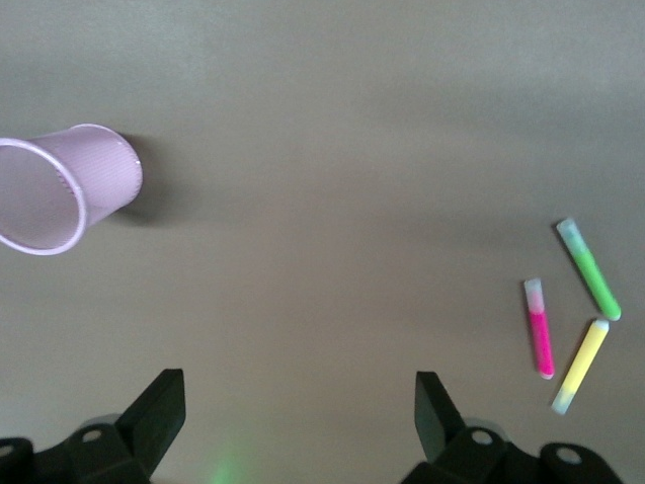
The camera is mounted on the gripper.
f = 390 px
closer to camera: the spot at pixel (x=546, y=406) or the spot at pixel (x=498, y=230)? Reply in plain English.
Comparing how far the spot at pixel (x=546, y=406) and the spot at pixel (x=498, y=230) are from the camera, the nearer is the spot at pixel (x=498, y=230).
closer to camera: the spot at pixel (x=103, y=320) or the spot at pixel (x=338, y=447)? Reply in plain English.
Comparing how far the spot at pixel (x=103, y=320) and the spot at pixel (x=338, y=447) are from the camera, the nearer is the spot at pixel (x=103, y=320).
closer to camera: the spot at pixel (x=357, y=44) or the spot at pixel (x=365, y=407)? Reply in plain English.
Comparing how far the spot at pixel (x=357, y=44) and the spot at pixel (x=365, y=407) are from the camera, the nearer is the spot at pixel (x=357, y=44).
How far into the scene is the spot at pixel (x=230, y=47), counting from the camera? Roughly is fine. Reply in plain English.
The z-distance from the camera to the spot at pixel (x=230, y=47) is 0.32 m.
Roughly how far is the spot at pixel (x=498, y=230) from the spot at pixel (x=546, y=406) in the actual scene? Roughly is fine. Reply in plain English.
The distance from the spot at pixel (x=498, y=230) to the spot at pixel (x=546, y=406) is 0.25 m.
